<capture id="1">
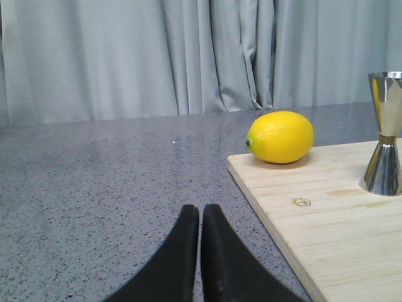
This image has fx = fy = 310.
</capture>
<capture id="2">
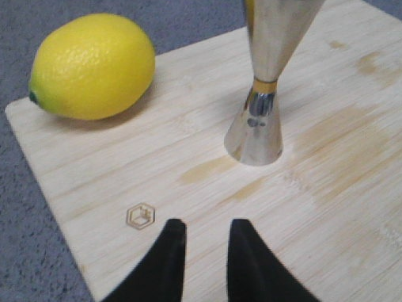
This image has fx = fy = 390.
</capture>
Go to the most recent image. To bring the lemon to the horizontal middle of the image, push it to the right.
